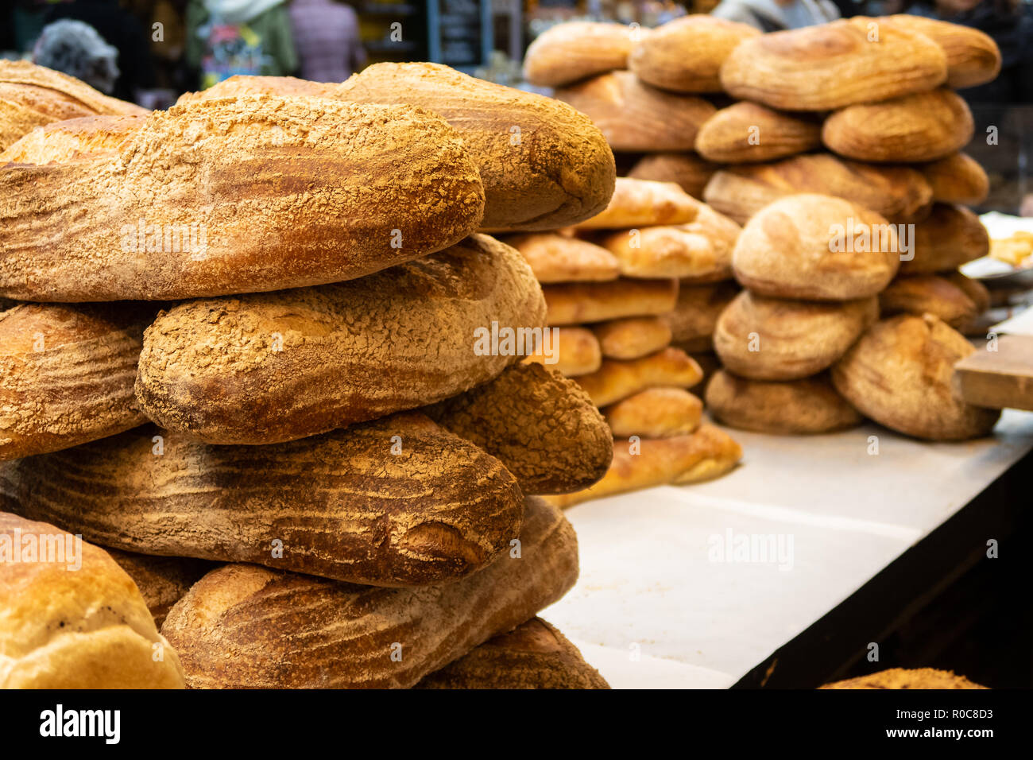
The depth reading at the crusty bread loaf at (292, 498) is 101.6 cm.
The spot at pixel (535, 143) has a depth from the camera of 104.6 cm.
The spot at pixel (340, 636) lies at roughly 102.1 cm from the camera.
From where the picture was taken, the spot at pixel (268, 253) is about 96.1 cm away.
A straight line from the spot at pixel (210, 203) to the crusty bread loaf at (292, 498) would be 19.4 cm long.
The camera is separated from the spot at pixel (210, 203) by 96.9 cm.
